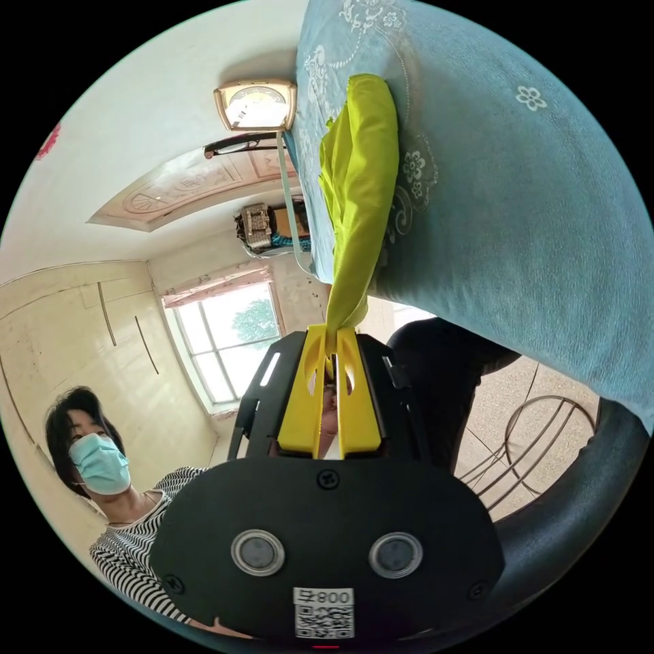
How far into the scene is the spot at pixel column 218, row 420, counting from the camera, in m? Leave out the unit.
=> 4.21
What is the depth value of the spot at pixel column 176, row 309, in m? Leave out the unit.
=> 3.44
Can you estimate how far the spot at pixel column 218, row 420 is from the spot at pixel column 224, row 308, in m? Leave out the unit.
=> 2.98
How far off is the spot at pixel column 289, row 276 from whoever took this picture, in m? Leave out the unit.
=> 3.52
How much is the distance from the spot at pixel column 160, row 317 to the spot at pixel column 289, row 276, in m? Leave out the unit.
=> 3.01
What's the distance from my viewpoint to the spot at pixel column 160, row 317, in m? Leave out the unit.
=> 3.15
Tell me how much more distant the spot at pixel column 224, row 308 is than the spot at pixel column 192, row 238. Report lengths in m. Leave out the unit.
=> 0.94
